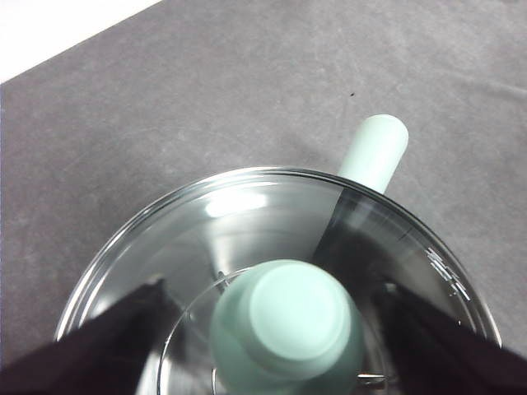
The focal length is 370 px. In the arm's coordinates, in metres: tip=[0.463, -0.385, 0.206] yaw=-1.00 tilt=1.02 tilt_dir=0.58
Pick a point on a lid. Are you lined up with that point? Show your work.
Lid: at (248, 239)
Going straight down, the gripper lands at: (272, 287)
Offset right in the image ~ -0.011 m
Offset up in the image ~ 0.040 m
Image right, in the arm's axes = (cos(yaw), sin(yaw)) = (cos(-1.00), sin(-1.00)) = (0.540, -0.841)
Image up, in the arm's axes = (-sin(yaw), cos(yaw)) = (0.841, 0.540)
Move = offset right * image right + offset up * image up = -0.011 * (0.540, -0.841) + 0.040 * (0.841, 0.540) = (0.028, 0.031) m
Goal = tip + move = (0.463, -0.385) + (0.028, 0.031) = (0.491, -0.354) m
Length of the move = sqrt(0.028**2 + 0.031**2) = 0.042 m
Lined up (within 0.02 m)? 0.042 >= 0.02, so no
